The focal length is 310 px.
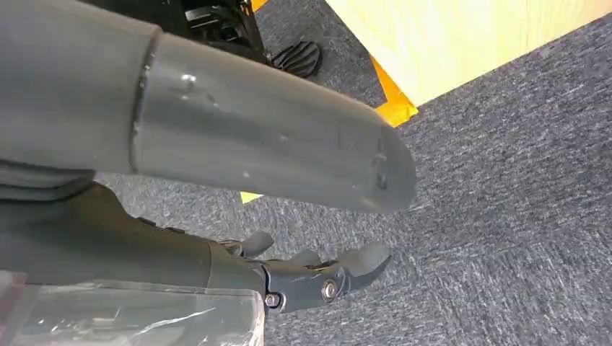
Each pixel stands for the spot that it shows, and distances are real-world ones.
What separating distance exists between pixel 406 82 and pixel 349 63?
9.74 inches

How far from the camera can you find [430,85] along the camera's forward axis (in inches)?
22.57

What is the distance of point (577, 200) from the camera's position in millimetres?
507

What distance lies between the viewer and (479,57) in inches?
20.57

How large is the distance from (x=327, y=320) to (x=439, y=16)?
2.096 ft

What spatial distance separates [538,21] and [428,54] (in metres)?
0.176

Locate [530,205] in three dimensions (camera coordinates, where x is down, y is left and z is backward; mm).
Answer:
(53, -390, -539)

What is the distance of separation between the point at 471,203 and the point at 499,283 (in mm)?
148

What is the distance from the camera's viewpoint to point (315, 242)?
750 millimetres

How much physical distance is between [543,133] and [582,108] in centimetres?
6.5

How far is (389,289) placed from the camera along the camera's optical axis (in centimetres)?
65.3

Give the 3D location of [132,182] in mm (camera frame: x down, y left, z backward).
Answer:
(28, 648, -1158)

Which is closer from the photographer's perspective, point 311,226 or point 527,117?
point 527,117

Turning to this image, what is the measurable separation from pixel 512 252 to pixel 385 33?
1.444ft

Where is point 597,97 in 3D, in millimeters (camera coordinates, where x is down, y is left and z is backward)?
(-127, -475, -505)

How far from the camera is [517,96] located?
560 millimetres

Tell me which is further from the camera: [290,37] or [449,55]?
[290,37]

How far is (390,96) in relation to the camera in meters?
0.675

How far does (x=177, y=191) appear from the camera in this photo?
1.026 meters

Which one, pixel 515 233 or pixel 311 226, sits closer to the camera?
pixel 515 233

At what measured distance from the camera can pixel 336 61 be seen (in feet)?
2.515
